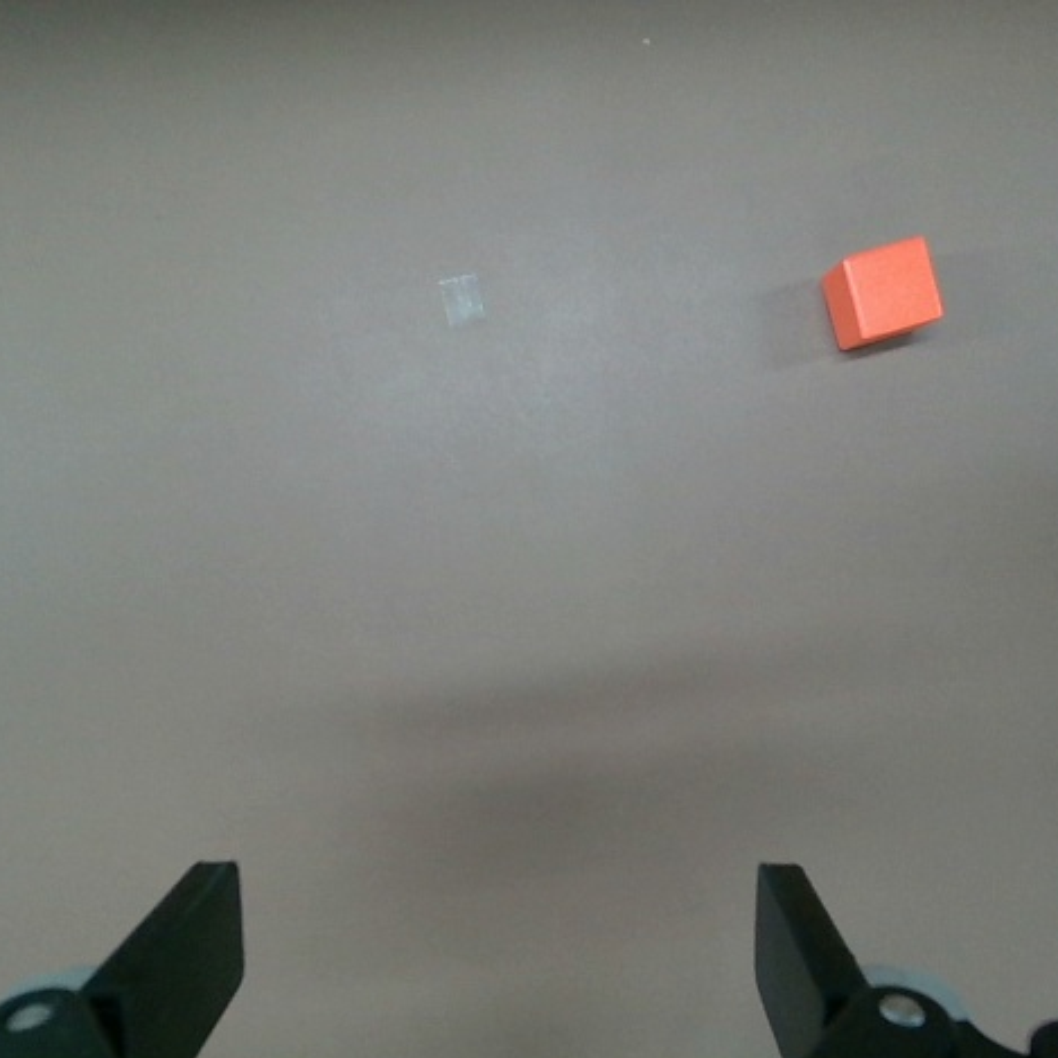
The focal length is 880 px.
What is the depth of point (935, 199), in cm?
54.7
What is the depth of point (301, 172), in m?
0.552
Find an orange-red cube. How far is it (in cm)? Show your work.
Position in the image: (880, 294)
Endpoints: (825, 310), (936, 278)
Size in the image = √((936 − 825)² + (310 − 278)²) = 116 px
Real size ≈ 6.6 cm
Distance = focal length × real size / size in the image = 880 × 6.6 / 116 = 50.1 cm
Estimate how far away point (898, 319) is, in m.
0.510
